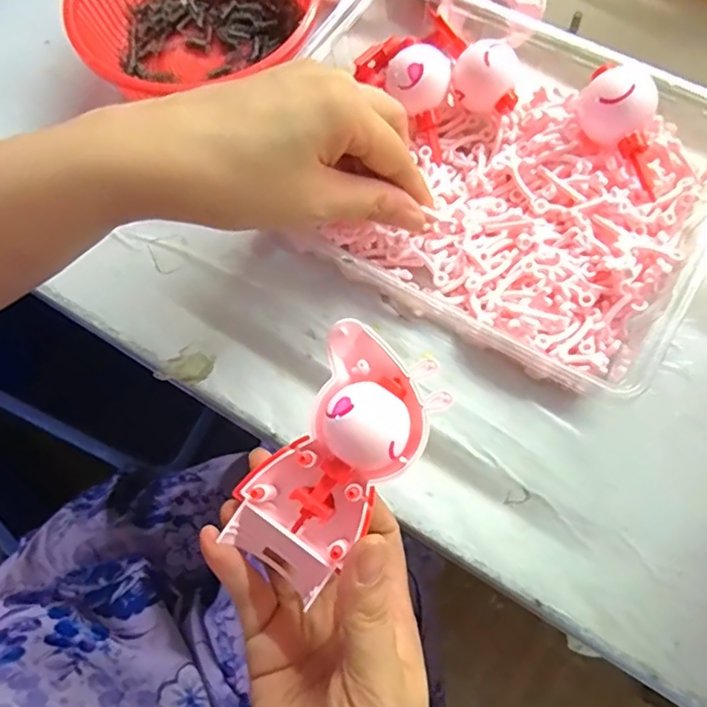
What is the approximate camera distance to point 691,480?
0.851 ft

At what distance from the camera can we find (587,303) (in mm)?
270

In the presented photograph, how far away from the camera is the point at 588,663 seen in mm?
856

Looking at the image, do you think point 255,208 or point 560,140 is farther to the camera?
point 560,140

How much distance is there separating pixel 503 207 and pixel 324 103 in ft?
0.385

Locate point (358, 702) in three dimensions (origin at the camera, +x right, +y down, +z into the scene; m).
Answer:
(0.002, 0.123, 0.200)

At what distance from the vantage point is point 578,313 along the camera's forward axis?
0.274 meters

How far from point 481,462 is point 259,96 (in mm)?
181

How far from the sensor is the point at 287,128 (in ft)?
0.716

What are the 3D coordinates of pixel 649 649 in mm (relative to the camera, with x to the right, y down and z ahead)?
(124, 124, 234)

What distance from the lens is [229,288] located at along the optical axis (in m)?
0.304

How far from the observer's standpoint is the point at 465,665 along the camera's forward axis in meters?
0.878

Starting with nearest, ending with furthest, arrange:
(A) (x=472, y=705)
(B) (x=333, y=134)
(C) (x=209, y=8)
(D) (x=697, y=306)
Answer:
(B) (x=333, y=134), (D) (x=697, y=306), (C) (x=209, y=8), (A) (x=472, y=705)

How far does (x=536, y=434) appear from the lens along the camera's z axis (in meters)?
0.270

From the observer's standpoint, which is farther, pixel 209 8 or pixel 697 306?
pixel 209 8

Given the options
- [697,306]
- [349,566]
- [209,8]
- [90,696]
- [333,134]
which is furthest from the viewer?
[209,8]

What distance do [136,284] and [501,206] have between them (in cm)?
19.6

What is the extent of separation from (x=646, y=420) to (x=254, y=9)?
325mm

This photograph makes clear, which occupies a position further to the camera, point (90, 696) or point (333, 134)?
point (90, 696)

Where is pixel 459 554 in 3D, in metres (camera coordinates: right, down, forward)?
(0.047, 0.090, 0.253)

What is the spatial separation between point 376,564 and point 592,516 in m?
0.113

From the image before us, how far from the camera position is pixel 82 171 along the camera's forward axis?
0.210 metres

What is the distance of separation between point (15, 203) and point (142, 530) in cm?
34.4
